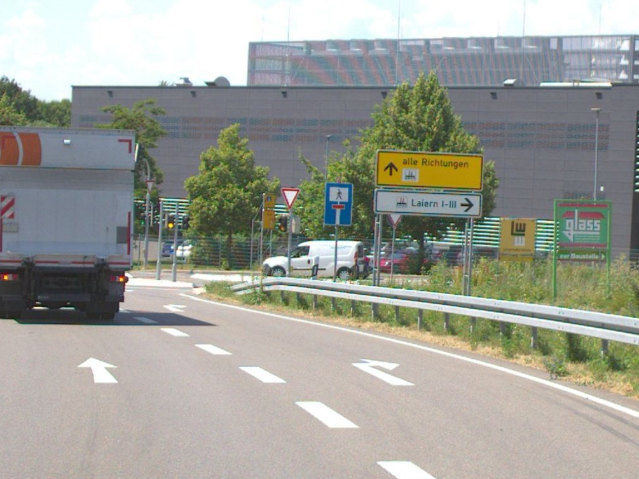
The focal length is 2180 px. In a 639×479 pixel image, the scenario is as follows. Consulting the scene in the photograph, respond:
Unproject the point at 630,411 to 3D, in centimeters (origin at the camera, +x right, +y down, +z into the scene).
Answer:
(296, 163, 2064)

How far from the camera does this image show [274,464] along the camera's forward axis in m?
15.3

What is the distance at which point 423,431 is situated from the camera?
717 inches

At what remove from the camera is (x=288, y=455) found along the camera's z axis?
15889 millimetres

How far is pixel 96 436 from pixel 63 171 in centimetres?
2294

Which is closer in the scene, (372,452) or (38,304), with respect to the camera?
(372,452)

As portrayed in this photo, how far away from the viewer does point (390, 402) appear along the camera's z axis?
21.6 metres

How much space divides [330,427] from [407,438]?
111cm

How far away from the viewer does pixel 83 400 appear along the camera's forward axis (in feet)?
69.5

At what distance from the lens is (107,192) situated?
40.0 meters

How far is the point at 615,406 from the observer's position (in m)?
21.5

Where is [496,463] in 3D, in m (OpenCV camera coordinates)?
(1.28, 1.60, 15.61)

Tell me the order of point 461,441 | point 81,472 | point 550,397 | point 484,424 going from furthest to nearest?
point 550,397, point 484,424, point 461,441, point 81,472

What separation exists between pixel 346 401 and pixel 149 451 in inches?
222

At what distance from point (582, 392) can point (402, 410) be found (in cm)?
352

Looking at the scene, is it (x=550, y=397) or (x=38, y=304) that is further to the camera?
(x=38, y=304)

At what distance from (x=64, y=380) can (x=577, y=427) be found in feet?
24.1

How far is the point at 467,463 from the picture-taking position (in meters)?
15.6

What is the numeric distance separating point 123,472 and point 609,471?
135 inches

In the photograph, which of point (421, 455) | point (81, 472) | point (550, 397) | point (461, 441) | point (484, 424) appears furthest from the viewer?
point (550, 397)

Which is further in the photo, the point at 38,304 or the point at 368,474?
the point at 38,304

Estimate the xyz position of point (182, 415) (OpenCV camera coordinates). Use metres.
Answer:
(-1.23, 1.56, 19.50)

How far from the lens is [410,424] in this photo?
1892 cm
